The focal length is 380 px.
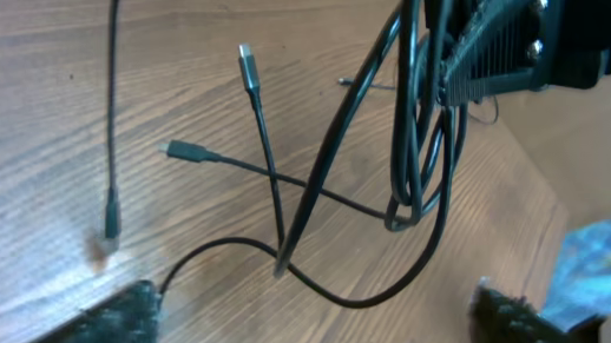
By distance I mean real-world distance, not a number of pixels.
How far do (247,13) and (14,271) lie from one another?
16.30 inches

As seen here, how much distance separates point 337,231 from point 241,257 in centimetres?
13.0

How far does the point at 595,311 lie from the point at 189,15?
1111 mm

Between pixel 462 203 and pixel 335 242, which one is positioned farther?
pixel 462 203

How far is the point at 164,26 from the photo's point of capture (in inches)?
17.73

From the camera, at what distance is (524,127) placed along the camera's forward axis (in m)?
0.86

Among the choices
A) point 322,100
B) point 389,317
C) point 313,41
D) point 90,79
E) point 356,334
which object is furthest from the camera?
point 313,41

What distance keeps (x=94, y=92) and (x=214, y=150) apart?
123mm

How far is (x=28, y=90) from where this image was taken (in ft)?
1.10

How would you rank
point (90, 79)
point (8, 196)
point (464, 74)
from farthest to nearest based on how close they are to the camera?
1. point (90, 79)
2. point (8, 196)
3. point (464, 74)

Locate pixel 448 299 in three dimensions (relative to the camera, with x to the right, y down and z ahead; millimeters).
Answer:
(192, 172, 506)

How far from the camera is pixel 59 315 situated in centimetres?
27.9

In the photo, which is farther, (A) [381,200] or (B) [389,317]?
(A) [381,200]

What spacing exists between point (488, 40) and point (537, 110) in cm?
80.9

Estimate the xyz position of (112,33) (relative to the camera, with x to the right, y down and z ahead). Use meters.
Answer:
(-0.202, -0.145, 0.407)

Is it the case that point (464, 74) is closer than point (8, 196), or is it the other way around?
point (464, 74)

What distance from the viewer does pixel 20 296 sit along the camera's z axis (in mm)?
272

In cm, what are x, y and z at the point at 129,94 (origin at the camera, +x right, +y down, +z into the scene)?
(-17.5, -7.6, 38.6)

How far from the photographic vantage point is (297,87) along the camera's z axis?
1.742 feet

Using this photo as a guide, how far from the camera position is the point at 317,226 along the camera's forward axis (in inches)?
17.38

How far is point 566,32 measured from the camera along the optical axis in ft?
0.58

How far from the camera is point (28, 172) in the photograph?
30.8 cm

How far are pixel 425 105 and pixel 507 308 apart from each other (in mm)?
92
